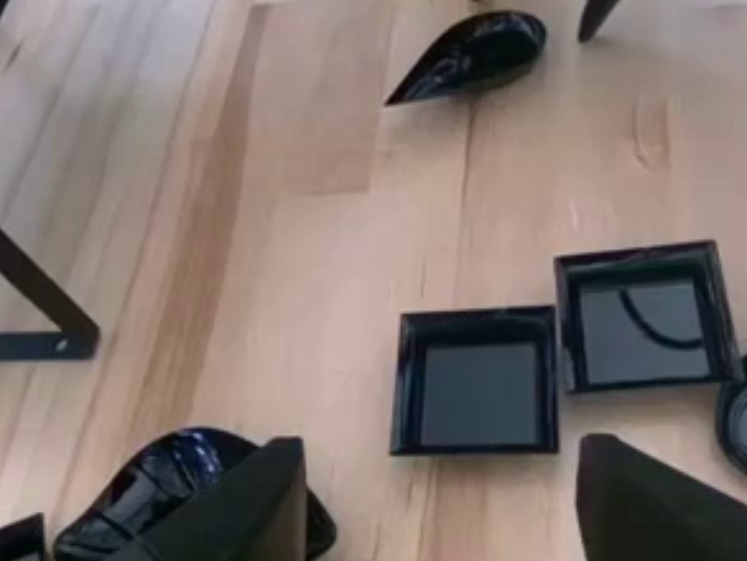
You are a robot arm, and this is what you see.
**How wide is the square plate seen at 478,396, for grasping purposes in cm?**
6.1

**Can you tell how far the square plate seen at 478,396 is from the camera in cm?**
32.4

